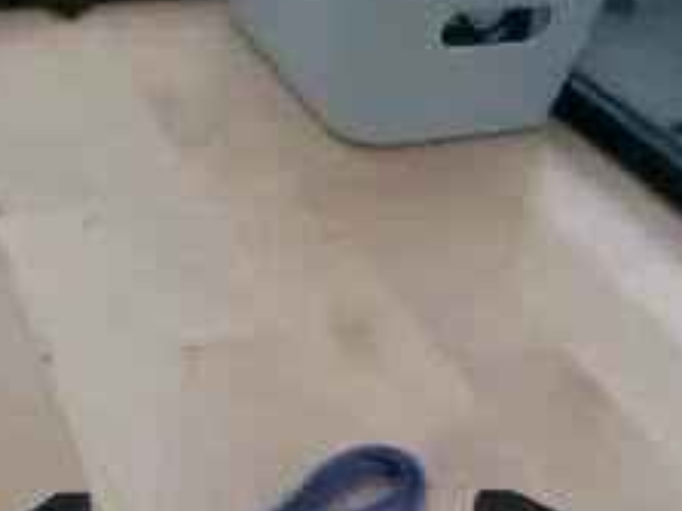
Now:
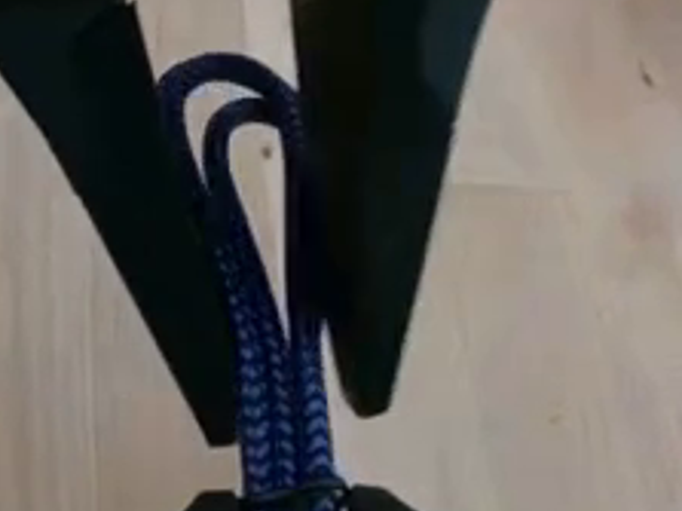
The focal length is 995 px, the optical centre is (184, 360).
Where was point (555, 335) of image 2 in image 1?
[299, 425]
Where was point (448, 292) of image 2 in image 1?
[209, 418]
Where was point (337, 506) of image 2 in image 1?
on the gripper
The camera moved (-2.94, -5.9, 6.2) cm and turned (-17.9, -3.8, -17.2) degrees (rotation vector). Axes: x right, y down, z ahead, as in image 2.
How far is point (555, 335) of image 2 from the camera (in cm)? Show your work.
In image 1: (299, 425)
Lens distortion: small
Without the rotation = (299, 425) rotated by (17.9, 3.8, 17.2) degrees = (392, 156)
Shift in y = 156 - 335 = -179 px
Pixels from centre = 156 - 360 = -204 px
Depth = (focal length * move down - pixels from centre * move ahead) / shift = (995 * (-5.9) - (-204) * 6.2) / (-179) = (-5870.5 - (-1264.8)) / (-179) = -4605.7 / (-179) = 25.7 cm
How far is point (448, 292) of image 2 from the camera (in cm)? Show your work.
In image 1: (209, 418)
Lens distortion: small
Without the rotation = (209, 418) rotated by (17.9, 3.8, 17.2) degrees = (305, 121)
Shift in y = 121 - 292 = -171 px
Pixels from centre = 121 - 360 = -239 px
Depth = (focal length * move down - pixels from centre * move ahead) / shift = (995 * (-5.9) - (-239) * 6.2) / (-171) = (-5870.5 - (-1481.8)) / (-171) = -4388.7 / (-171) = 25.7 cm
